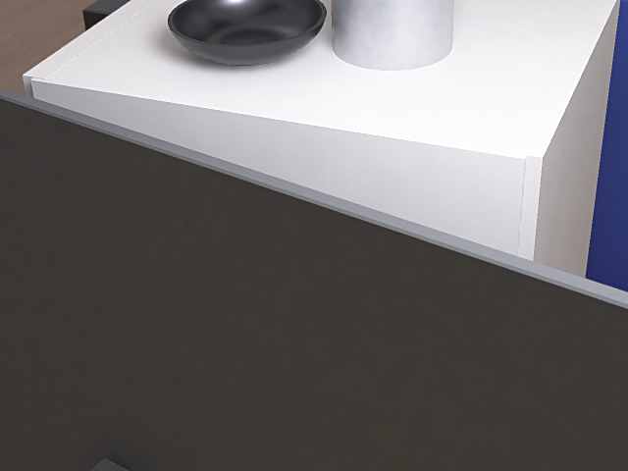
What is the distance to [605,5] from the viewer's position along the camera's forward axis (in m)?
0.741

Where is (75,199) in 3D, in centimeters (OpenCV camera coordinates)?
(-11.0, -1.6, 49.3)

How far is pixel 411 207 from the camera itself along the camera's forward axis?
61.2cm

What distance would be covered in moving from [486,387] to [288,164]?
0.871 feet

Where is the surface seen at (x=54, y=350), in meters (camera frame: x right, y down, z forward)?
(-0.138, 0.061, 0.571)

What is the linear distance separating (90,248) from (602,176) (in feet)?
2.411

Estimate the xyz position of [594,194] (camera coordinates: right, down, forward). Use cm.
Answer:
(22.2, -3.2, 84.8)

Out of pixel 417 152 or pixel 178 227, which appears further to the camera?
pixel 417 152

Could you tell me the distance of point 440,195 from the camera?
601 millimetres

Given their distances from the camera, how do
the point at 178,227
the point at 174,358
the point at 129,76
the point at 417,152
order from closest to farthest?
the point at 178,227
the point at 174,358
the point at 417,152
the point at 129,76

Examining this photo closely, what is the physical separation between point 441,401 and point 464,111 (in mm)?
246

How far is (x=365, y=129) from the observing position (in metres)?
0.603

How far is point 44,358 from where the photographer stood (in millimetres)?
581

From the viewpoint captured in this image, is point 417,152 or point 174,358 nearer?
point 174,358

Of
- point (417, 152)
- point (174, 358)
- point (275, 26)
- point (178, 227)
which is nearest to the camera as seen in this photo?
point (178, 227)

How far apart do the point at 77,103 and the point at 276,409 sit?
0.281 meters

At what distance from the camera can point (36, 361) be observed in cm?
58.8

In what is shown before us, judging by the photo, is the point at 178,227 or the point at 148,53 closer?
the point at 178,227

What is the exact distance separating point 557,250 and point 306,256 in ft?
1.062

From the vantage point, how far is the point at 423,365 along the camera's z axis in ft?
1.346

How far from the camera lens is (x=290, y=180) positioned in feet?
2.085

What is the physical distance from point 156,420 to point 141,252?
4.19 inches

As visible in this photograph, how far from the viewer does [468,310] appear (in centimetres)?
38.3
